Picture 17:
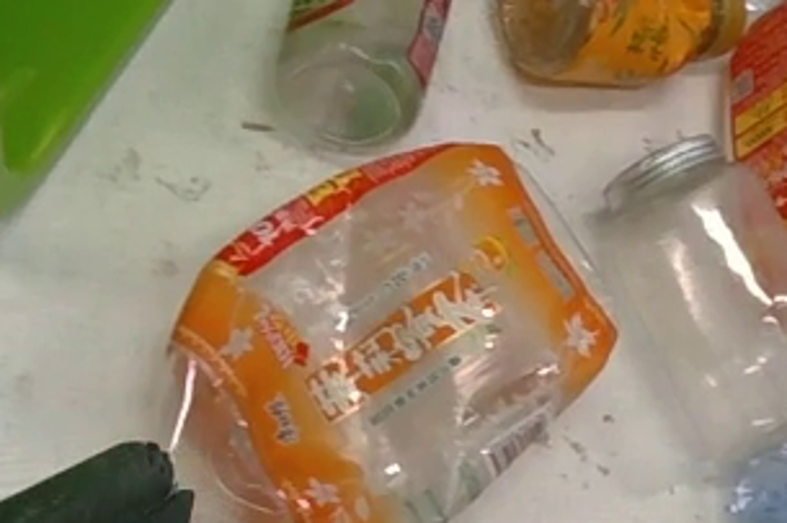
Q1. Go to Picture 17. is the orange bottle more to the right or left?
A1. right

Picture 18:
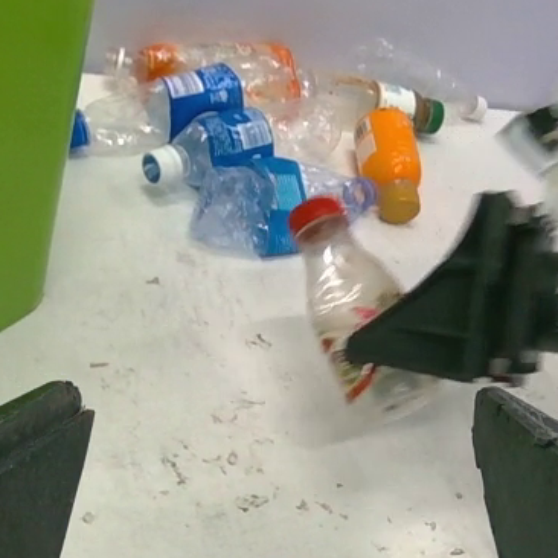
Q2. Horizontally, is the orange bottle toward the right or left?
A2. right

